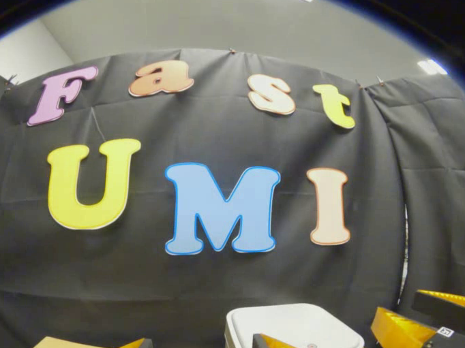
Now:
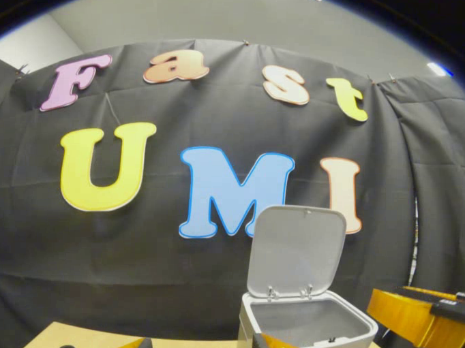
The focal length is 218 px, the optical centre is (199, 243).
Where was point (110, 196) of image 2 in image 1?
[96, 214]
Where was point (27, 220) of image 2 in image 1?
[17, 237]
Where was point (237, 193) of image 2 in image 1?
[222, 209]
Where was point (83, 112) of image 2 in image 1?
[70, 126]
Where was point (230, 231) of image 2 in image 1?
[217, 247]
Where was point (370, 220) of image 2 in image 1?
[359, 230]
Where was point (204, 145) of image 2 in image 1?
[189, 161]
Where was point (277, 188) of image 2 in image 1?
[263, 203]
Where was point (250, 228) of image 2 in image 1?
[237, 243]
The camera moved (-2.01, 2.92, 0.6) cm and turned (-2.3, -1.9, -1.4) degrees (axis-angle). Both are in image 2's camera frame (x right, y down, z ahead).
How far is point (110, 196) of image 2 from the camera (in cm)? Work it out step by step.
Same point in image 1: (96, 214)
Lens distortion: too large to triangulate
Depth by eye ~ 62.8 cm
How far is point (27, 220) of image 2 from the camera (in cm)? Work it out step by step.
Same point in image 1: (17, 237)
Lens distortion: too large to triangulate
Depth by eye ~ 61.9 cm
